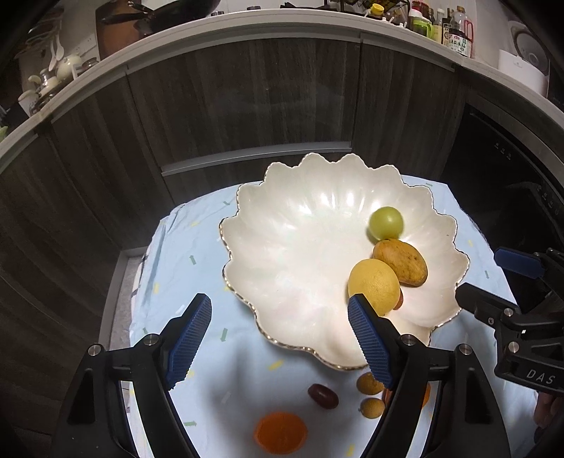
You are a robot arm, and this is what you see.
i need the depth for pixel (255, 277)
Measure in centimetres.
It's roughly 22.0 centimetres from the lens.
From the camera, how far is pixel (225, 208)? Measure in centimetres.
It's about 33.4 centimetres away.
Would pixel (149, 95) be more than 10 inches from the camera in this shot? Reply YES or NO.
YES
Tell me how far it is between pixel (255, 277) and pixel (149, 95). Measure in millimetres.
Approximately 528 millimetres.
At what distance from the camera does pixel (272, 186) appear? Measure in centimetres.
28.5 centimetres or so.
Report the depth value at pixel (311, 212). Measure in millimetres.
308 millimetres.
